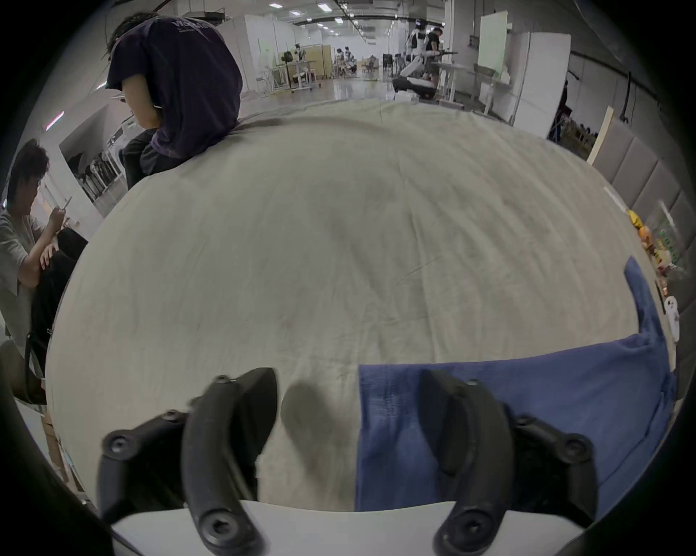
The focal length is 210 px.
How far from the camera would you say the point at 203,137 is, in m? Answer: Estimated at 0.379 metres.
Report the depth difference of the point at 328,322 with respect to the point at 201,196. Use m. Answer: Just about -0.114 metres.
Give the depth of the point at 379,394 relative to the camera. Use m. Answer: I'd say 0.120 metres.
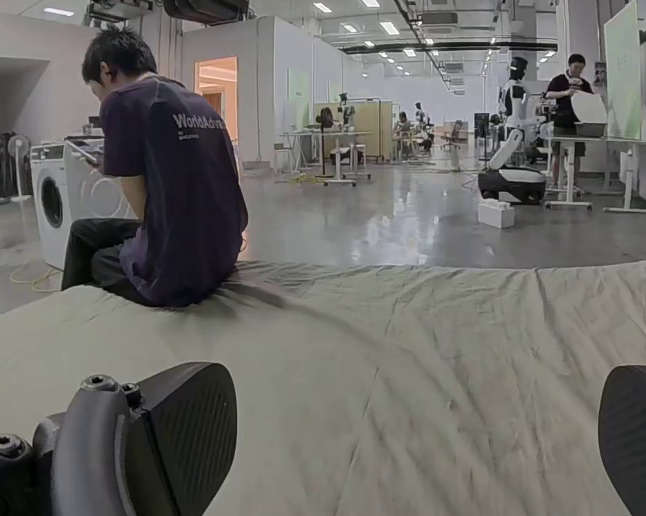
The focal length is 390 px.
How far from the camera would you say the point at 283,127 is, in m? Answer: Estimated at 6.950 metres.
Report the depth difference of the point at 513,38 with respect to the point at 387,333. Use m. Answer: Just about 4.941 metres.
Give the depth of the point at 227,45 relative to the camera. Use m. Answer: I'd say 6.703 metres.
